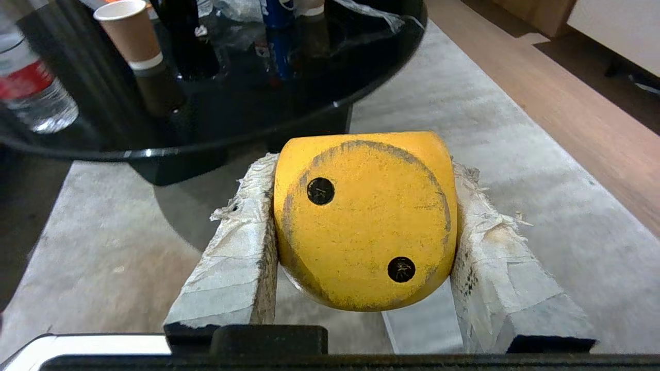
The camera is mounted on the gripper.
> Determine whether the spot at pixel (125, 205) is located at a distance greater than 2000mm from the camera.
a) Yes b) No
b
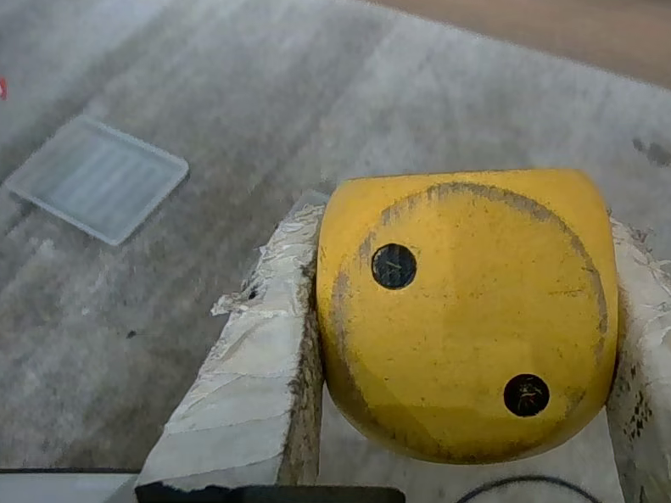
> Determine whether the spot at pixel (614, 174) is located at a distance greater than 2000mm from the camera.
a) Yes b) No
b
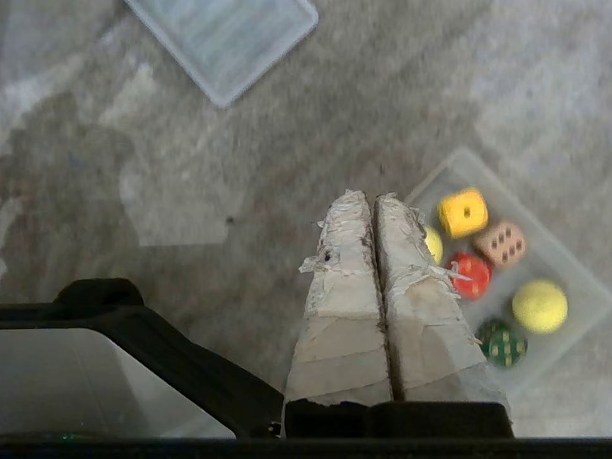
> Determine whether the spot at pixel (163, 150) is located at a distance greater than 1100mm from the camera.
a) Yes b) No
b
